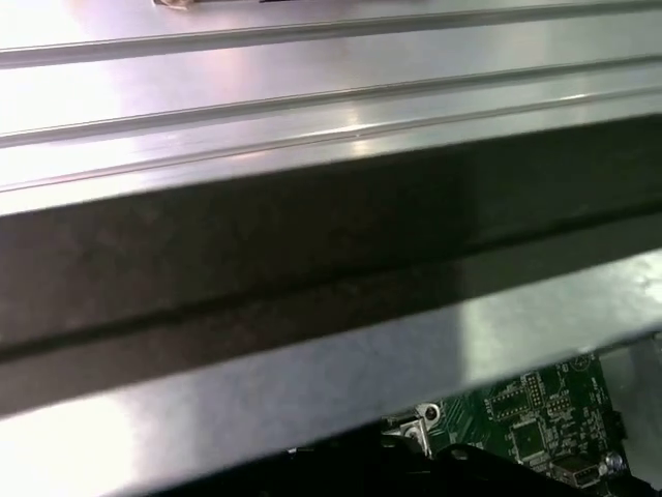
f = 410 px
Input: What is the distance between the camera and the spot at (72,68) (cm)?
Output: approx. 19.3 centimetres
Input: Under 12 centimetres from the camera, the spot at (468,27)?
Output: no
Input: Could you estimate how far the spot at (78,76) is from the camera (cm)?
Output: approx. 19.3 centimetres
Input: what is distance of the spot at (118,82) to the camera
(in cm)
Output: approx. 19.7 centimetres
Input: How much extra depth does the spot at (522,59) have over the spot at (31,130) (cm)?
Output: approx. 6.3 centimetres
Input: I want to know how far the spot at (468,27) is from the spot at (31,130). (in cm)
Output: approx. 24.1 centimetres
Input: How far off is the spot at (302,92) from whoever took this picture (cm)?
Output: approx. 21.8 centimetres
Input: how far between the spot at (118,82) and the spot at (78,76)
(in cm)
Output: approx. 1.8 centimetres
